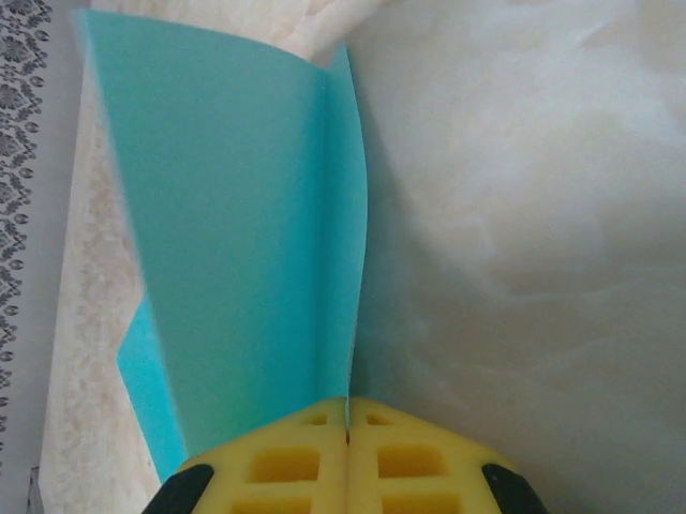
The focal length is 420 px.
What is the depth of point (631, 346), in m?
0.063
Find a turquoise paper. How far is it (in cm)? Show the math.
Location: (237, 136)
Edges: (136, 243), (366, 217)
Span in pixels = sqrt((366 - 136)**2 + (243 - 217)**2) = 231 px
True span ~ 5.5 cm
Distance from the camera = focal length * true span / span in pixels = 420 * 5.5 / 231 = 10.0 cm
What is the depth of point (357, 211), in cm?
11.0
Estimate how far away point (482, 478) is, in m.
0.060
